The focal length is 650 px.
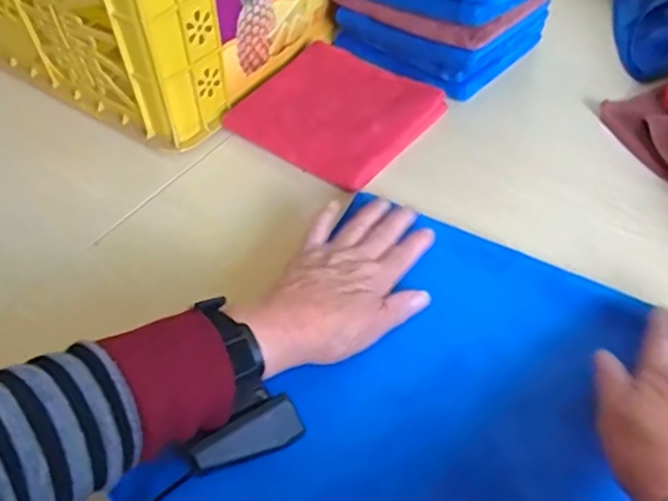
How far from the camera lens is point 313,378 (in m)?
0.435

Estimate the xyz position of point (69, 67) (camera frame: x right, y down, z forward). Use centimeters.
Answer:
(-27.5, -19.0, 68.1)

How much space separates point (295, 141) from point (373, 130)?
0.248 feet

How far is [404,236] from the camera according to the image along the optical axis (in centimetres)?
51.0

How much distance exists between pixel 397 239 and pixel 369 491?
18.9 cm

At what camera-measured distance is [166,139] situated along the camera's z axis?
636 millimetres

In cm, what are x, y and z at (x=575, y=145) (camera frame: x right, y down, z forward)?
(24.2, -10.5, 64.4)

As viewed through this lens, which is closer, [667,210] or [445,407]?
[445,407]

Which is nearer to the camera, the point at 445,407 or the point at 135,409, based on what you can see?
the point at 135,409

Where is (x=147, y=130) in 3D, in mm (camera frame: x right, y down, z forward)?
(-182, -117, 639)

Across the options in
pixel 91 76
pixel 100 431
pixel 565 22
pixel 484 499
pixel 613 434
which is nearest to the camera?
pixel 100 431

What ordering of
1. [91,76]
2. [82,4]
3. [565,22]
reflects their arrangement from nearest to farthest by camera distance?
[82,4] < [91,76] < [565,22]

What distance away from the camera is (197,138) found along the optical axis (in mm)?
653

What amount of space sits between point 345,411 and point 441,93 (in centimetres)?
36.7

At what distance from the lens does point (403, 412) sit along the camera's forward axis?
0.444 meters

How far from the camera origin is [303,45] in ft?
2.443

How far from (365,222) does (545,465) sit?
217 millimetres

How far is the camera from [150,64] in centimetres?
58.6

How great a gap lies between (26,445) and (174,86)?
0.389 meters

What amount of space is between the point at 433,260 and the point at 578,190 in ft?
0.660

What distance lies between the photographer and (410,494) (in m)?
0.412

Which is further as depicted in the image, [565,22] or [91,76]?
[565,22]

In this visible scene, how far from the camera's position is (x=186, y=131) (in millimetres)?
641
